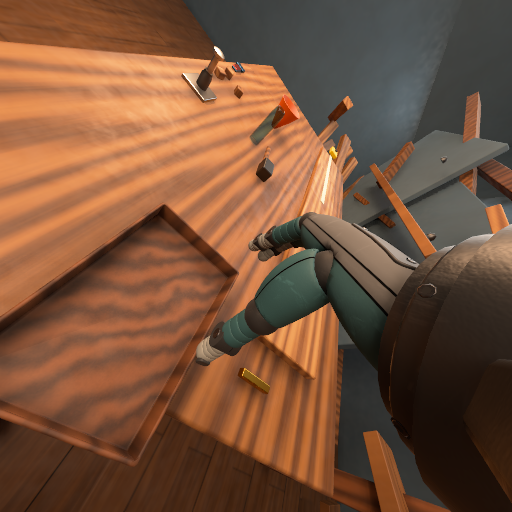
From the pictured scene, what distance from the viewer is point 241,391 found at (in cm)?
36.7

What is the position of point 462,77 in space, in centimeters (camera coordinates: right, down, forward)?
(225.1, -194.6, 213.3)

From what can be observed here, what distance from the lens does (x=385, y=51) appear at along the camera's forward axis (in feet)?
7.17

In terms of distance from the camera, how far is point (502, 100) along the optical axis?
84.52 inches

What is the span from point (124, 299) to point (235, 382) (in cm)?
24.4

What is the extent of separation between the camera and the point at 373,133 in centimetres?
268.0

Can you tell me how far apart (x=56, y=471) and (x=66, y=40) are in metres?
2.10

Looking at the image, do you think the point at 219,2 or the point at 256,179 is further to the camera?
the point at 219,2

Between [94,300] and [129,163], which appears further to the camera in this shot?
[129,163]

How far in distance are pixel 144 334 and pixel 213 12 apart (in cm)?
380.2

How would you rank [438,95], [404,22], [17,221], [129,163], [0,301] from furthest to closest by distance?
[438,95], [404,22], [129,163], [17,221], [0,301]

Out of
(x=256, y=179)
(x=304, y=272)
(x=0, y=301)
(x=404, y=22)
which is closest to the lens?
(x=304, y=272)

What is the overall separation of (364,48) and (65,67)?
3164 millimetres

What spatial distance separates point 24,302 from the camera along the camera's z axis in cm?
19.9

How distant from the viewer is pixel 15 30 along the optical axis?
99.5 centimetres

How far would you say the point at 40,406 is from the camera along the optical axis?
205mm

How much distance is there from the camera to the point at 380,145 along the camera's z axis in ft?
8.99

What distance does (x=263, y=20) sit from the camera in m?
2.33

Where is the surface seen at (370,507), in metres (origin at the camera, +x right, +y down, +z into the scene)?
(0.412, 0.905, 0.704)

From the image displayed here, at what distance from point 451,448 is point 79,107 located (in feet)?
1.82

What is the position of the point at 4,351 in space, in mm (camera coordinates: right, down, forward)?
(-260, 99, 202)

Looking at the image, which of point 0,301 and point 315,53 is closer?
point 0,301

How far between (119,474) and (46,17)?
2.33 m
